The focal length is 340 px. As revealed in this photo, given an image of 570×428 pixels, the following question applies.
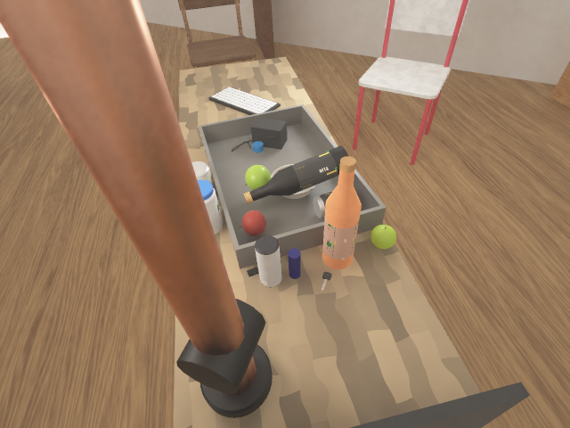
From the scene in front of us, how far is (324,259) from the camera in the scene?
837 mm

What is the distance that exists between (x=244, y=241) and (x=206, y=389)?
1.250 feet

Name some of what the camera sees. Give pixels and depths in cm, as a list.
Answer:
- cylinder [294, 263]: 77.0 cm
- keyboard [243, 102]: 142.8 cm
- box [270, 130]: 115.2 cm
- can [268, 260]: 72.2 cm

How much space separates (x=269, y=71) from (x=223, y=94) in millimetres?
326

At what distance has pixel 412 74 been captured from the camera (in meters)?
1.95

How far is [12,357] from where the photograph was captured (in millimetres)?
1341

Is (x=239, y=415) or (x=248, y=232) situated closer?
(x=239, y=415)

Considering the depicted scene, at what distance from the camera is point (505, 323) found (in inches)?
53.25

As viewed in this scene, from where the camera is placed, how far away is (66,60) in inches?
7.54

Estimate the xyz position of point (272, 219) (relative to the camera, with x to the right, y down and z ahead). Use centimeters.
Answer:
(-3.7, 1.6, 95.4)

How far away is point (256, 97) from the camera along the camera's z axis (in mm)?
1452

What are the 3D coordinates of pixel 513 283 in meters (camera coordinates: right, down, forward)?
(1.005, 0.307, 1.476)

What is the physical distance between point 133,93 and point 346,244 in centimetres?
61.3

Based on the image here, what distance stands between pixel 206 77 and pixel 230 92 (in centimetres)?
25.8

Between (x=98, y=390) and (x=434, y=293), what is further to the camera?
(x=434, y=293)

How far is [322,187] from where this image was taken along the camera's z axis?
104.1cm

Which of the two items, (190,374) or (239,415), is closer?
(190,374)

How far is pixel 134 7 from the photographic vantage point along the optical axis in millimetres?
206
